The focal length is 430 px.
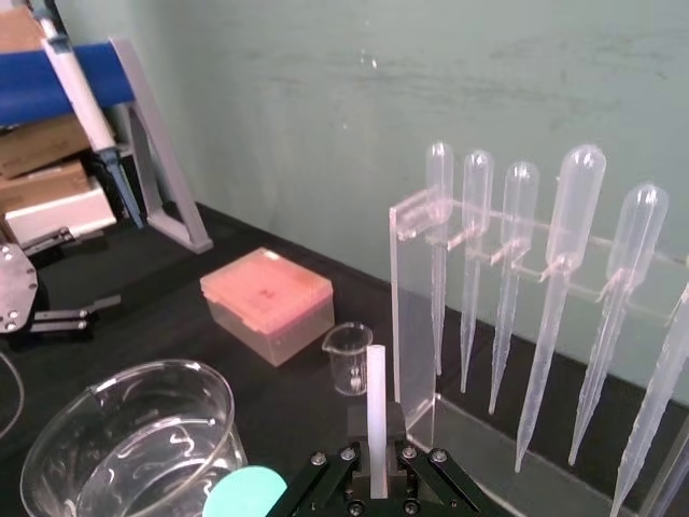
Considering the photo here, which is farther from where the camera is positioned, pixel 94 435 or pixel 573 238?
pixel 94 435

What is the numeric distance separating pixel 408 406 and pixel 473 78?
47.5 cm

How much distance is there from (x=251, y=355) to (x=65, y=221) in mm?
1389

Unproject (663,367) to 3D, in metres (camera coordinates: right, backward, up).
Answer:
(0.131, -0.175, -0.043)

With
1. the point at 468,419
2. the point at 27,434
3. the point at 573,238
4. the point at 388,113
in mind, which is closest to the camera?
the point at 573,238

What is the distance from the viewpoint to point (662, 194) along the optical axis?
5.67 inches

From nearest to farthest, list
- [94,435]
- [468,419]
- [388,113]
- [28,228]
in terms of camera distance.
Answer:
[94,435] < [468,419] < [388,113] < [28,228]

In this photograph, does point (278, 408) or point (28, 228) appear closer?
point (278, 408)

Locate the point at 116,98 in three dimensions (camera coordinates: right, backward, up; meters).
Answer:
(-0.281, -0.509, 0.202)

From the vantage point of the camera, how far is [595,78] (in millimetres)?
490

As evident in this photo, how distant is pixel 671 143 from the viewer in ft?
1.535

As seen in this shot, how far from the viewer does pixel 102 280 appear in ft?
1.809

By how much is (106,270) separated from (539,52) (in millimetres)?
629

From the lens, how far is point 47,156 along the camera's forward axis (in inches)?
57.81

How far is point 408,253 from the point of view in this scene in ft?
0.783

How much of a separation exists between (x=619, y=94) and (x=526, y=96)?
0.350 ft

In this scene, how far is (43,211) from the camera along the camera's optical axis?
1410 mm

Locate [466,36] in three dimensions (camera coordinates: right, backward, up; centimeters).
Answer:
(15.9, -56.9, 31.0)

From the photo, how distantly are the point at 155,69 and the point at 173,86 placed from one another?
0.315ft

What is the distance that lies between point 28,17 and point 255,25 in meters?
0.994

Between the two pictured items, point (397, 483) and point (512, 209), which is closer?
point (397, 483)

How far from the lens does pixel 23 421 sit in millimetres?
363

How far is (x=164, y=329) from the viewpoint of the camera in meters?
0.457
